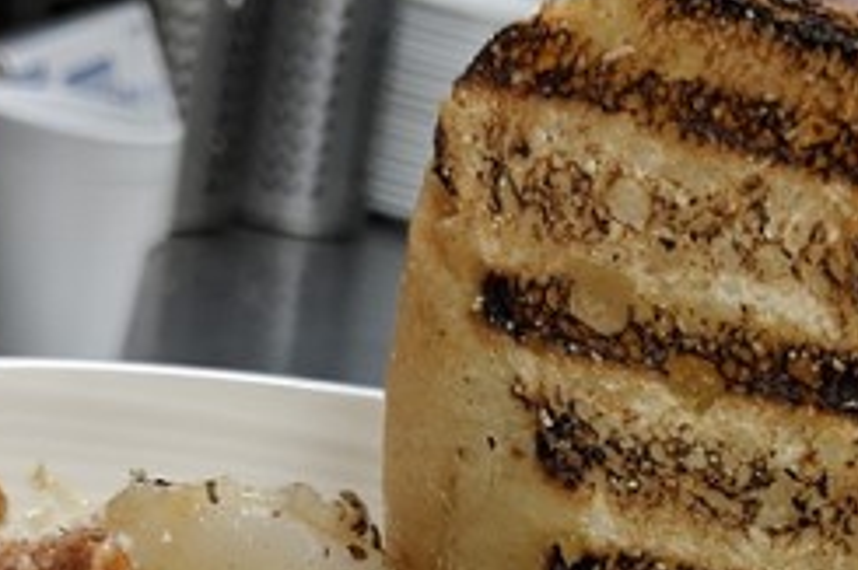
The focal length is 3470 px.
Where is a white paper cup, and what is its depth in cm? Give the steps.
Position in the image: (68, 215)
Edge pixels: (61, 354), (75, 92)
Size in the image = sqrt((75 - 61)^2 + (354 - 92)^2) = 262 px
Real size ≈ 10.7 cm
Depth = focal length * real size / size in the image = 3470 * 10.7 / 262 = 141.7 cm
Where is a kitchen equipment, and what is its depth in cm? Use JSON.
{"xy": [316, 89], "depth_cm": 172.4}
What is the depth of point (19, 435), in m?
0.991
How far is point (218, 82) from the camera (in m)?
1.702
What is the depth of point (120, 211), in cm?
141.1
